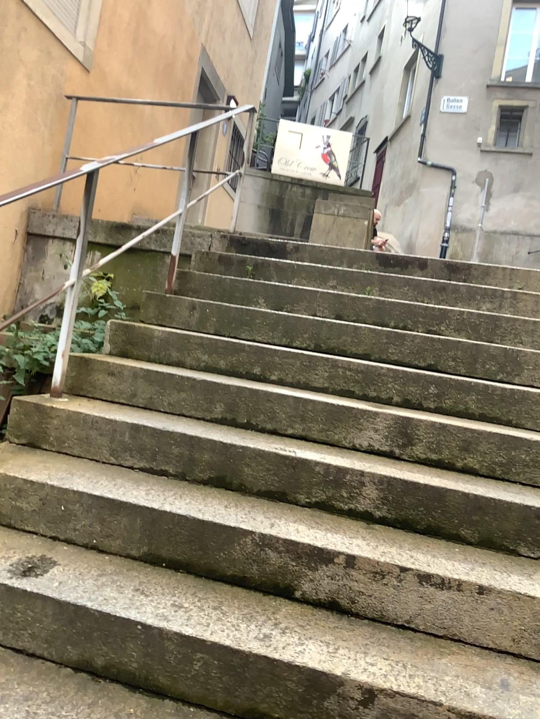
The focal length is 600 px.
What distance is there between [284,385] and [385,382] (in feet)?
1.42

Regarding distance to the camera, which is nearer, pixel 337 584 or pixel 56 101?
pixel 337 584

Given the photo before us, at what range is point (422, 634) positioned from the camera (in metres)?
1.57

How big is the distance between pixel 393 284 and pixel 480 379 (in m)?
1.00

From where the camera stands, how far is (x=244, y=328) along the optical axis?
297 cm

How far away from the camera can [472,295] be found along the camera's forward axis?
3.37 metres

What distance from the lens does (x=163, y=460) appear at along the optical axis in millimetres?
2062

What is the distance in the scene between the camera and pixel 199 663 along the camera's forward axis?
1.38m

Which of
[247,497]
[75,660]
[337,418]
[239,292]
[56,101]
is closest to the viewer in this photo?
[75,660]

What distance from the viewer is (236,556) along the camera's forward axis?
5.54 ft

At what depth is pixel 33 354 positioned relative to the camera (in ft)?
9.55

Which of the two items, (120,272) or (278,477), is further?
(120,272)

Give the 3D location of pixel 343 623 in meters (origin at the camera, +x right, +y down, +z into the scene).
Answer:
(0.19, 0.70, 1.54)

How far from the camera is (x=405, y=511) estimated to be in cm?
191

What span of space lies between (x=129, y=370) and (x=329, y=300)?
124cm

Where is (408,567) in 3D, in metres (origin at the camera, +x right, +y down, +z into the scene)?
(0.37, 0.58, 1.60)

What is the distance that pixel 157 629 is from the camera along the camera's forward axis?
4.63 feet

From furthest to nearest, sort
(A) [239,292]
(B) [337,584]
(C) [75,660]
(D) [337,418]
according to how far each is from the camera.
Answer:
(A) [239,292]
(D) [337,418]
(B) [337,584]
(C) [75,660]

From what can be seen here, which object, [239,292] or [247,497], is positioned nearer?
[247,497]

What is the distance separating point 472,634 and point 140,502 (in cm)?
97

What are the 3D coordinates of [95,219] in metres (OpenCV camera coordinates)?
(-1.42, -1.08, 4.90)

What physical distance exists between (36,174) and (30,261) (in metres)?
0.62

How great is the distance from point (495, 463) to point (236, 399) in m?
0.98
